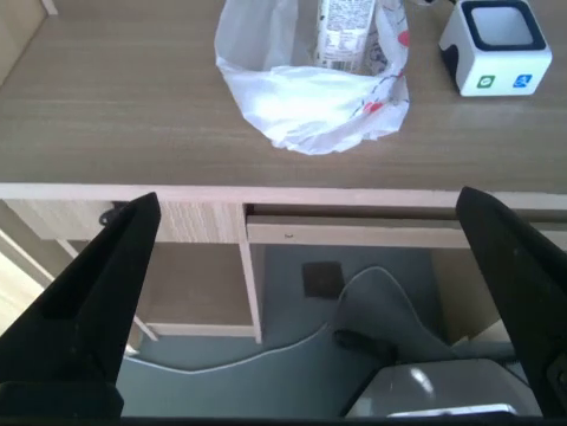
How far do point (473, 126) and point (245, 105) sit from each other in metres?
0.271

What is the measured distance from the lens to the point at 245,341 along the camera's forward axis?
3.327 feet

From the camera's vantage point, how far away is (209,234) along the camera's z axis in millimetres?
522

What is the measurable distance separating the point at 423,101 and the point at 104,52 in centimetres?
43.3

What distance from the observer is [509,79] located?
1.585 feet

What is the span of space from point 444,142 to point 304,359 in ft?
2.322

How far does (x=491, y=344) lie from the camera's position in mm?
965

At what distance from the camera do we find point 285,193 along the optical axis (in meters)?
0.417

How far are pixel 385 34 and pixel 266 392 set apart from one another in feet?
2.698

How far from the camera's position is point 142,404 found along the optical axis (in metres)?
0.929

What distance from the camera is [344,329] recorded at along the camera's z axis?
1.019m

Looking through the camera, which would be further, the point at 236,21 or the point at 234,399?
the point at 234,399

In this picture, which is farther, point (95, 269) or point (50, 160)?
point (50, 160)

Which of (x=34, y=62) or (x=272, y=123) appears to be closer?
(x=272, y=123)

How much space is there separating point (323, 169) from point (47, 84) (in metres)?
0.373

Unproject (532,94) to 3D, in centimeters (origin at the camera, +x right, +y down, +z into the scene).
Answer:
(31.3, -14.9, 50.3)

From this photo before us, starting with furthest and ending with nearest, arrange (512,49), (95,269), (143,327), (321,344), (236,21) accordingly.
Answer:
(321,344) → (143,327) → (236,21) → (512,49) → (95,269)

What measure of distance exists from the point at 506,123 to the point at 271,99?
0.291 m

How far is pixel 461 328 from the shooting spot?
0.961 m

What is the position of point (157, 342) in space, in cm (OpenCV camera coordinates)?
(-32.9, 34.3, 101.4)

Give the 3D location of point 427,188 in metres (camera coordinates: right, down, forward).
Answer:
(0.151, -0.024, 0.416)

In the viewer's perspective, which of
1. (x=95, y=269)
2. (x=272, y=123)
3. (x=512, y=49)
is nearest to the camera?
(x=95, y=269)

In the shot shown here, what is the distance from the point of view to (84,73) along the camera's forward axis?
51.2cm
